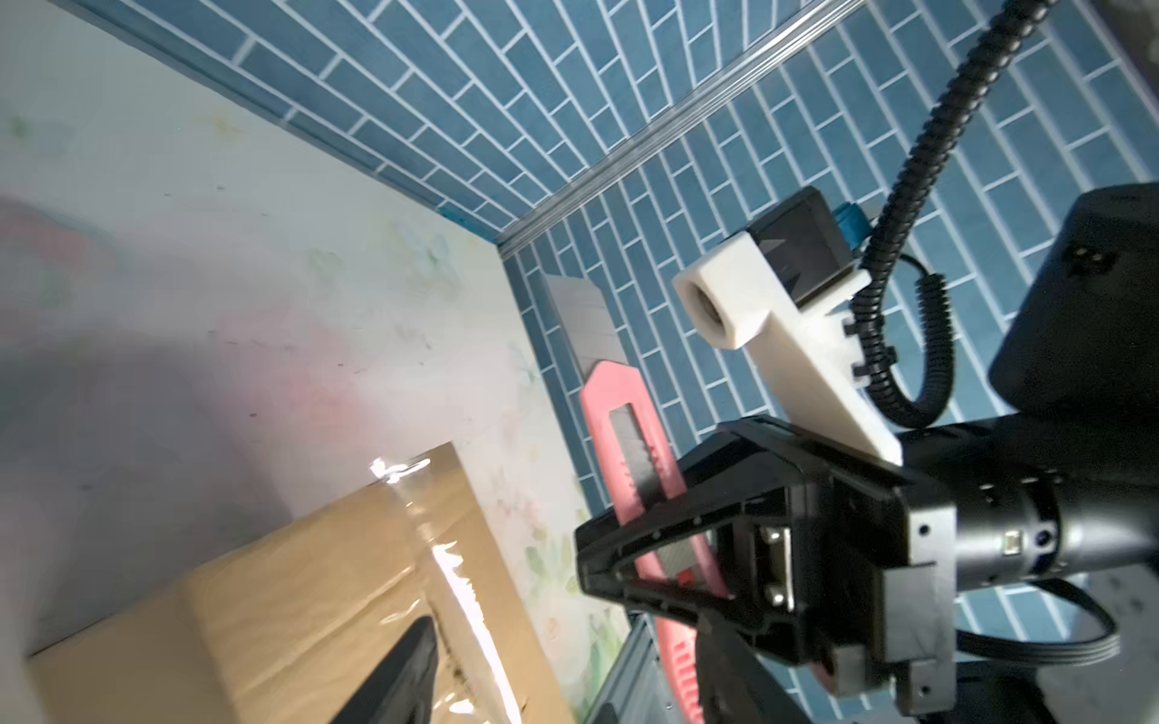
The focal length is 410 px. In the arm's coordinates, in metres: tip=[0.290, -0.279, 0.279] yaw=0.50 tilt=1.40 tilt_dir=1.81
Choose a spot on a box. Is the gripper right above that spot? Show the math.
Box: at (259, 642)
Going straight down, the gripper lands at: (310, 694)
Offset right in the image: about -0.022 m
Offset up in the image: about 0.010 m
Image right, in the arm's axes = (cos(yaw), sin(yaw)) = (cos(0.50), sin(0.50)) = (0.878, 0.479)
Image up, in the arm's axes = (-sin(yaw), cos(yaw)) = (-0.479, 0.878)
Move = offset right * image right + offset up * image up = -0.022 * (0.878, 0.479) + 0.010 * (-0.479, 0.878) = (-0.024, -0.002) m
Target = tip + move = (0.290, -0.279) + (-0.024, -0.002) = (0.266, -0.281) m
Length of the move = sqrt((-0.024)^2 + (-0.002)^2) = 0.024 m
Lined up (within 0.02 m)? 0.024 >= 0.02, so no
